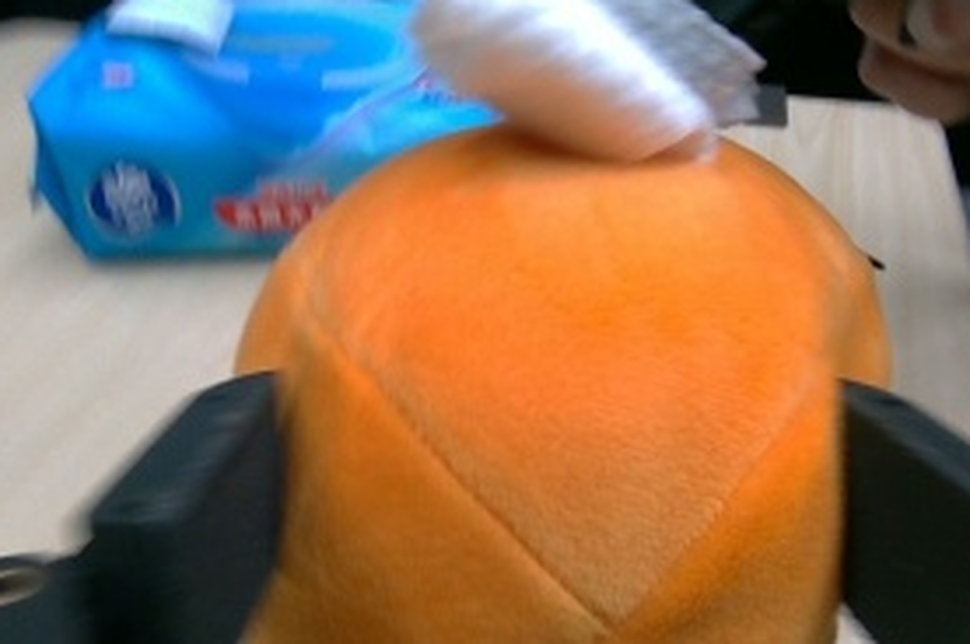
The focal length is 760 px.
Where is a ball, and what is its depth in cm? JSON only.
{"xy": [572, 460], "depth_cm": 7.6}
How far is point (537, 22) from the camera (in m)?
0.101
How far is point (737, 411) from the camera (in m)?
0.079
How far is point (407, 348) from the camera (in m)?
0.082
